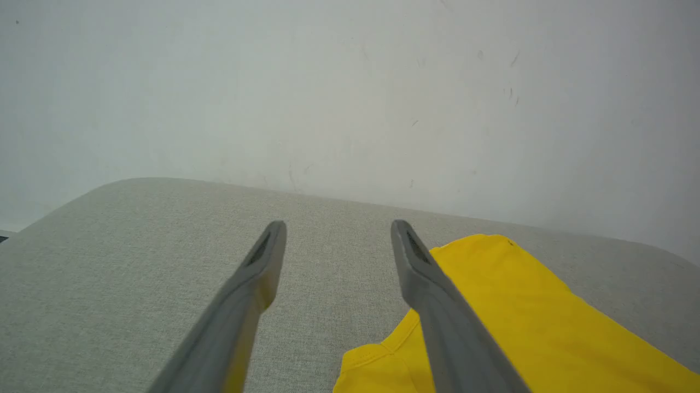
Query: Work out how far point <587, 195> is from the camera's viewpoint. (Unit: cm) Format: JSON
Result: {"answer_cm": 58.9}
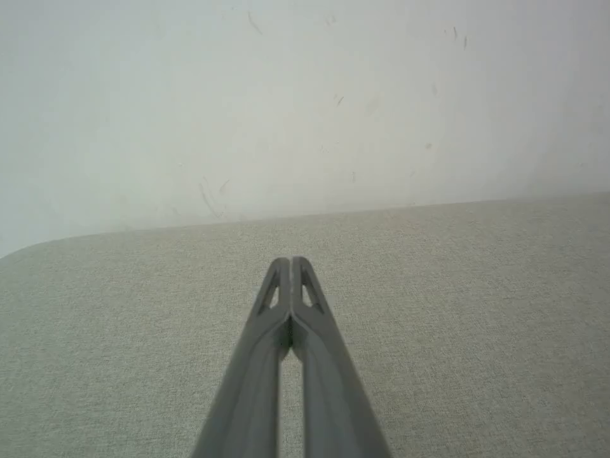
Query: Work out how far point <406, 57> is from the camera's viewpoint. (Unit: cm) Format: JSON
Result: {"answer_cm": 46.5}
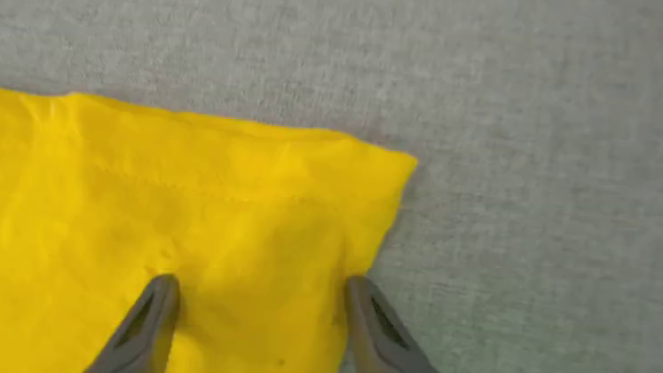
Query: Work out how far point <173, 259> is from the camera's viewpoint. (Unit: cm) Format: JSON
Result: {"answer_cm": 12.2}
